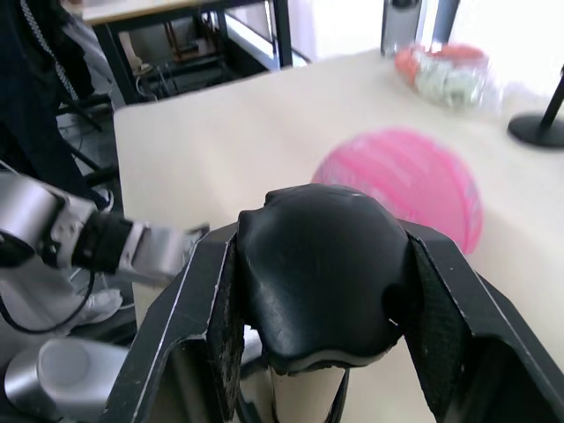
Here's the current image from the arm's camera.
depth reading for the black T-handle at column 316, row 277: 6.9 centimetres.
the point at column 248, row 218 distance from lens: 8.1 centimetres.
the point at column 322, row 293 depth from viewpoint: 6.7 centimetres.
the point at column 209, row 216 z-depth: 50.3 centimetres.
the point at column 502, row 117 camera range: 61.6 centimetres.
